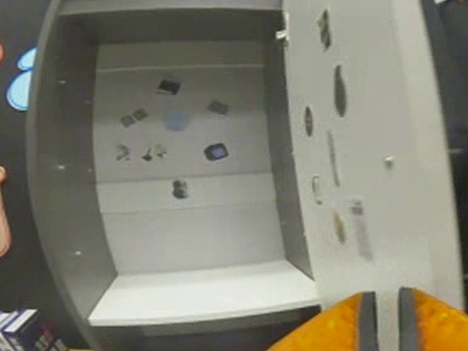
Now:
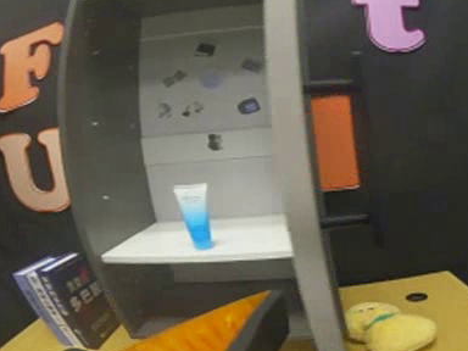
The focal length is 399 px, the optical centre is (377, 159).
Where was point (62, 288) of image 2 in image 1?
[32, 348]
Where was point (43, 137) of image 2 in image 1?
out of view
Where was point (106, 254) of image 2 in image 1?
[85, 317]
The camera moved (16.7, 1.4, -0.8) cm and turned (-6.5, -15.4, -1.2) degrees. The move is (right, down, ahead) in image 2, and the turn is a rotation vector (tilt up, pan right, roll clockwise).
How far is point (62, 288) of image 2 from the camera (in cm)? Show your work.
In image 1: (32, 348)
Lens distortion: too large to triangulate
Depth: about 59.7 cm
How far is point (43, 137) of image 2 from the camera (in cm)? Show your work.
In image 1: out of view, so can't triangulate
Depth: about 85.8 cm
